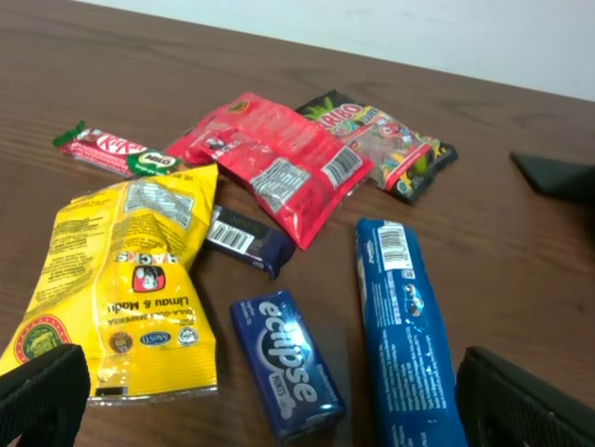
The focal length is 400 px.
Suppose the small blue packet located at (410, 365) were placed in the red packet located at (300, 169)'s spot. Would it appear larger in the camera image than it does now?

no

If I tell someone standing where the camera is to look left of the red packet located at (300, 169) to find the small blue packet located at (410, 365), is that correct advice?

no

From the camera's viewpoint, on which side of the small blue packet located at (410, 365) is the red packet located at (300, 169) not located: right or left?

right

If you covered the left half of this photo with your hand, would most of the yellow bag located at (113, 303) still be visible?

no

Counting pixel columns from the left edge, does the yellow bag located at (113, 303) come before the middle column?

yes

